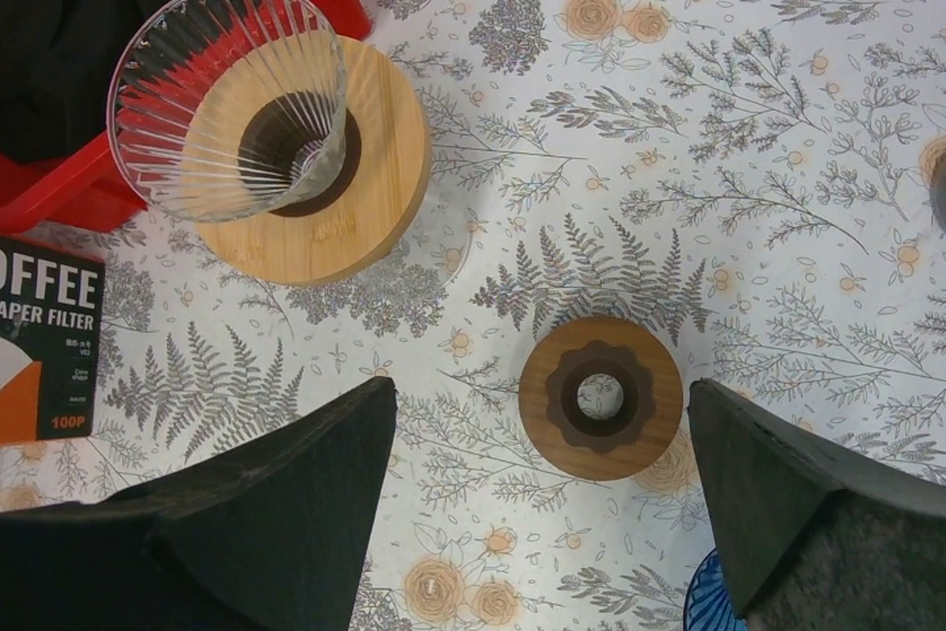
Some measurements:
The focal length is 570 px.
1. Along the approach axis only, how far from the fingertips to the darker walnut-toned disc at (x=602, y=450)? No need to be exact.
Approximately 78 millimeters.
2. Please say if the darker walnut-toned disc at (x=602, y=450) is on the left or right of the tool.
Right.
